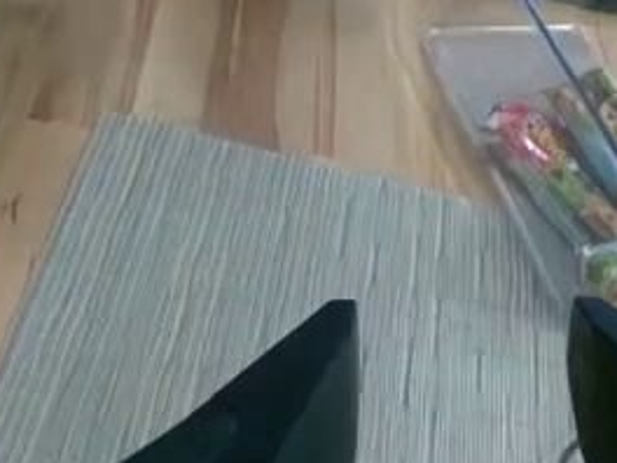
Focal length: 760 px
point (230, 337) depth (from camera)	321 millimetres
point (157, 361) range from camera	310 millimetres
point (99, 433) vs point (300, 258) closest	point (99, 433)
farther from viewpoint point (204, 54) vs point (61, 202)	point (204, 54)
